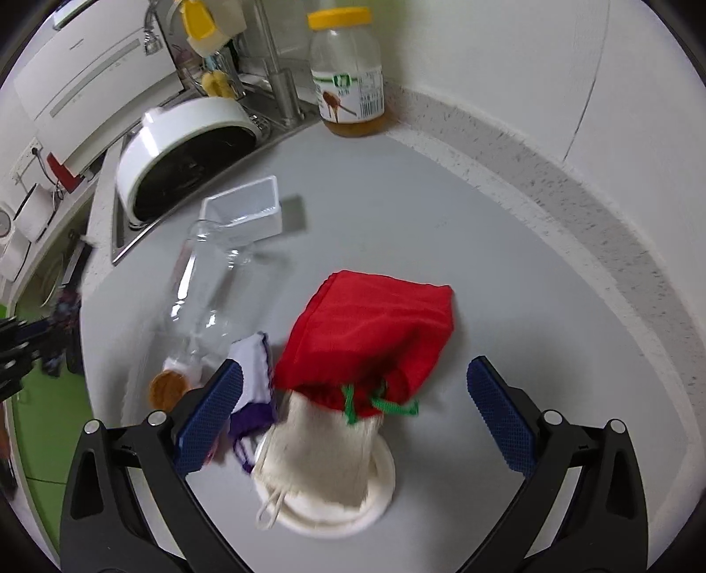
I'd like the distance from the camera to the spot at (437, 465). around 14.7 cm
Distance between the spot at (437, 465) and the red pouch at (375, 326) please around 11.3 cm
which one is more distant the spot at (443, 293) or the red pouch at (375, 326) the spot at (443, 293)
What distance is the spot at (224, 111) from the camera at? around 24.9 cm
